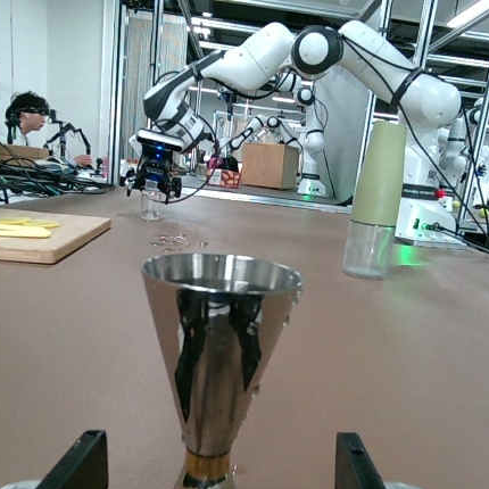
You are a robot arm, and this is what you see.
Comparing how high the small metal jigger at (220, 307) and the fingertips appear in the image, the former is higher.
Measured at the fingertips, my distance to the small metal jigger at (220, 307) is 77 millimeters.
